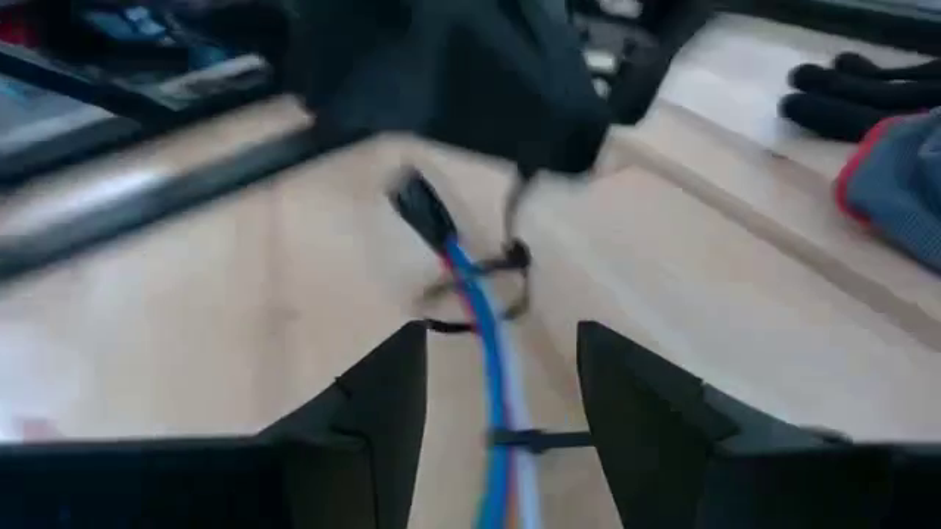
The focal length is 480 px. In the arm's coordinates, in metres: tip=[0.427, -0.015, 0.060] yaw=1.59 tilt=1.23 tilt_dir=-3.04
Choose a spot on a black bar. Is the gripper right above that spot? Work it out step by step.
Black bar: at (34, 250)
Going straight down, the gripper lands at: (549, 480)
Error right in the picture ≈ -0.328 m
Error up in the picture ≈ 0.179 m
Picture right, in the arm's axes = (cos(yaw), sin(yaw)) = (cos(1.59), sin(1.59)) = (-0.019, 1.000)
Picture up, in the arm's axes = (-sin(yaw), cos(yaw)) = (-1.000, -0.019)
Move = error right · picture right + error up · picture up = -0.328 · (-0.019, 1.000) + 0.179 · (-1.000, -0.019) = (-0.173, -0.331) m
Goal = tip + move = (0.427, -0.015) + (-0.173, -0.331) = (0.254, -0.346) m
Length of the move = √((-0.173)² + (-0.331)²) = 0.373 m
Lined up (within 0.02 m)? 0.373 ≥ 0.02, so no
